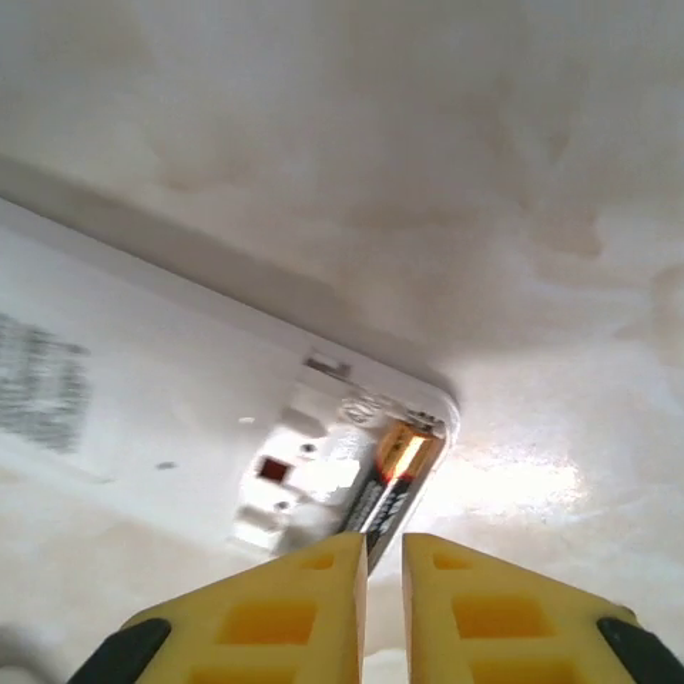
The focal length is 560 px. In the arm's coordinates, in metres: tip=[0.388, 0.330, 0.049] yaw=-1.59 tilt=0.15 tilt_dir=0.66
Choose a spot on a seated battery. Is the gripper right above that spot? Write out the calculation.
Seated battery: pixel (395, 478)
Spot straight below the gripper: (395, 481)
Offset right in the picture ~ 0.000 m
Offset up in the picture ~ 0.000 m
Picture right, in the arm's axes = (cos(yaw), sin(yaw)) = (cos(-1.59), sin(-1.59)) = (-0.019, -1.000)
Picture up, in the arm's axes = (-sin(yaw), cos(yaw)) = (1.000, -0.019)
Move = offset right * picture right + offset up * picture up = 0.000 * (-0.019, -1.000) + 0.000 * (1.000, -0.019) = (0.000, 0.000) m
Goal = tip + move = (0.388, 0.330) + (0.000, 0.000) = (0.388, 0.330) m
Length of the move = sqrt(0.000**2 + 0.000**2) = 0.000 m
Lined up (within 0.02 m)? 0.000 < 0.02, so yes
